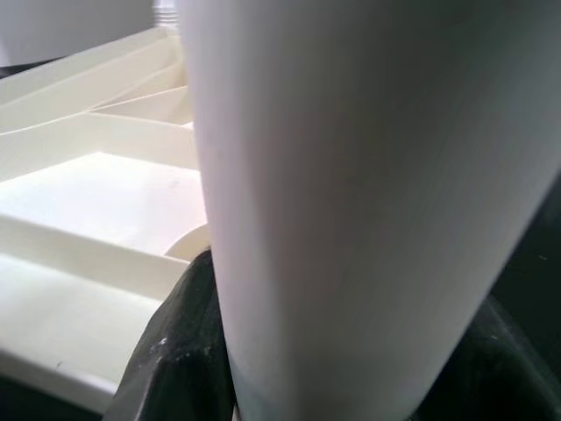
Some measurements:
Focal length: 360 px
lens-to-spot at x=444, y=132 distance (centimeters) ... 4.6
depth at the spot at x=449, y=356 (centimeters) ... 6.0
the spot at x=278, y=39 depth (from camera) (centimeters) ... 4.4
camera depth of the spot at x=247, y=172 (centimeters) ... 5.4
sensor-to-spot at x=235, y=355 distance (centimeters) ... 6.1
